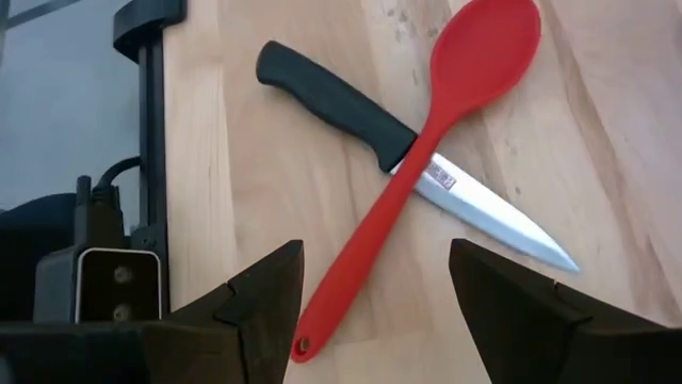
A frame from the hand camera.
* **the black-handled knife at (394, 144) lateral position vs fingertips:** right 0.015 m
* **distance, fingertips to the red spoon at (426, 150):** 0.068 m
* **fingertip approach offset of the black-handled knife at (394, 144):** 0.069 m
* **Own-frame vertical end effector shift toward the black-handled knife at (394, 144):** up
